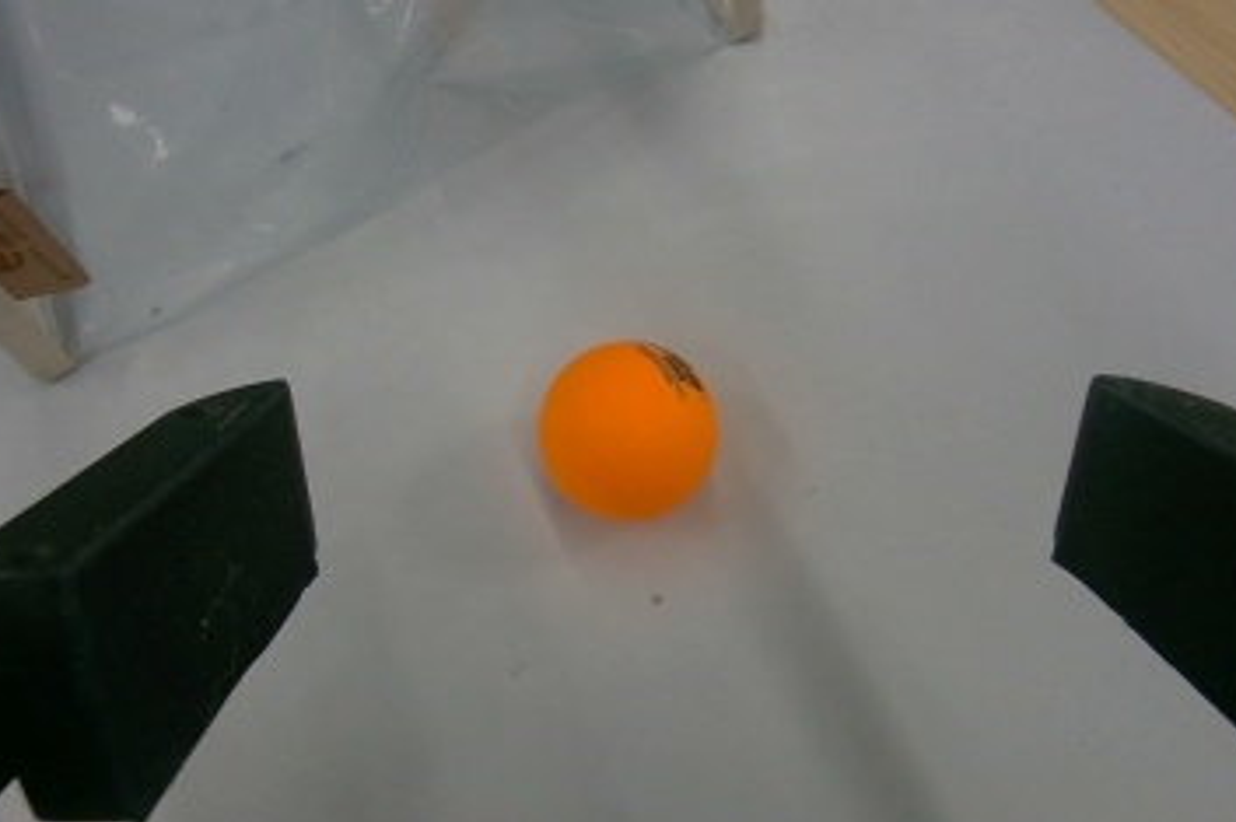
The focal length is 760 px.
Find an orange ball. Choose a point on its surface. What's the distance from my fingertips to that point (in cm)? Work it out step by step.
Where the fingertips would meet: pixel (689, 463), depth ≈ 11.2 cm
Orange ball: pixel (628, 424), depth ≈ 15.6 cm
Ahead = object depth − fingertip depth = 15.6 − 11.2 = 4.4 cm
Right of the fingertips ≈ -0.9 cm
Down from the fingertips ≈ -0.5 cm
Total distance = √(ahead² + right² + down²) = √(4.4² + (-0.9)² + (-0.5)²) = 4.5 cm
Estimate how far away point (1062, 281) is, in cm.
20.2
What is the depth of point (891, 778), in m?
0.158
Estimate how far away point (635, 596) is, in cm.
17.7
